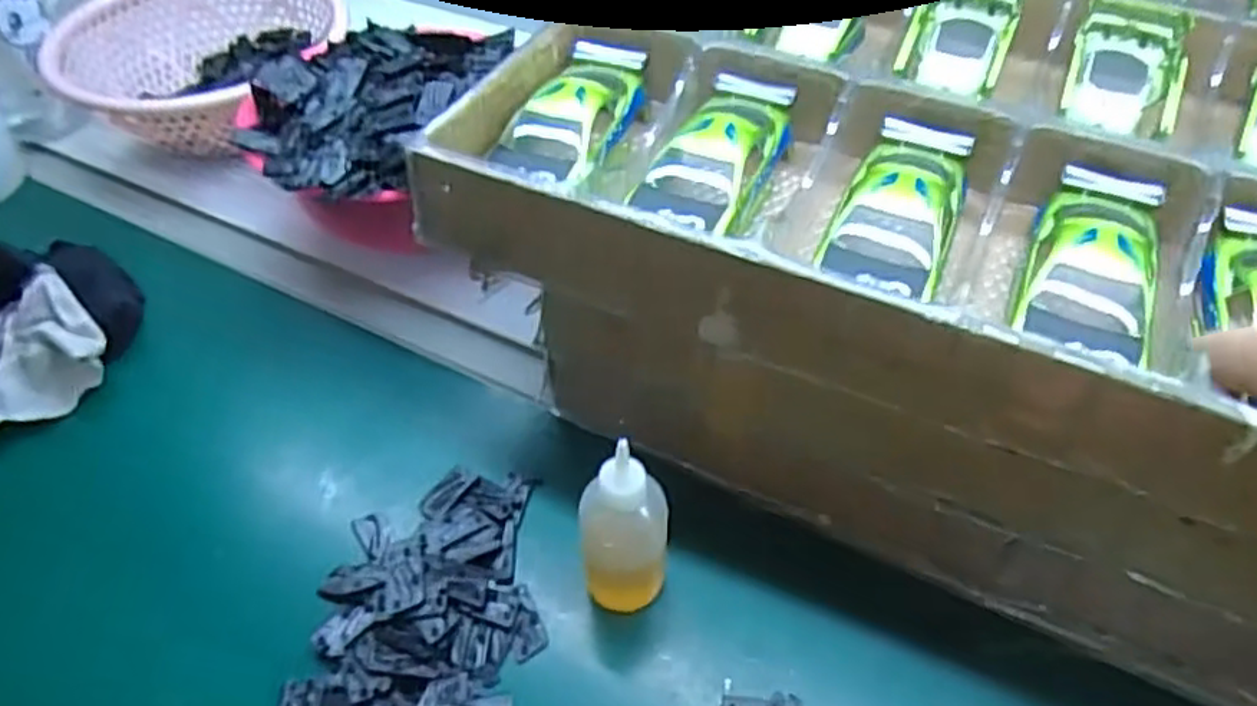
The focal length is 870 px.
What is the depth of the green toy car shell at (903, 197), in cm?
39.0
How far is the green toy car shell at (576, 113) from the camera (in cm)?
44.1
